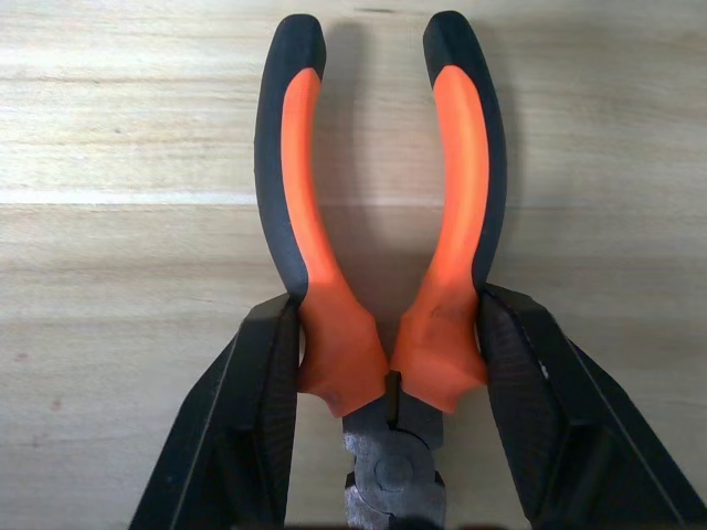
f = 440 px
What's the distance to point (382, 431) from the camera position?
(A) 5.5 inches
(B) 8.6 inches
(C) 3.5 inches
(C)
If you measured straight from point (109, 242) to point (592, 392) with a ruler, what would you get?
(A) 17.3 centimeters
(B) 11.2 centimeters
(B)
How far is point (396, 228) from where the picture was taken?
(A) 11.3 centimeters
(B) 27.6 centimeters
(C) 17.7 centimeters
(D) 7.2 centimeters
(A)
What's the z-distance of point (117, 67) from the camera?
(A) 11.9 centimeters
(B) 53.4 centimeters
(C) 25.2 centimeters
(A)
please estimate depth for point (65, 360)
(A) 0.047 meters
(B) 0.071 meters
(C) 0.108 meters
(C)
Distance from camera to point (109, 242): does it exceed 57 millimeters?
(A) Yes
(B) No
(A)
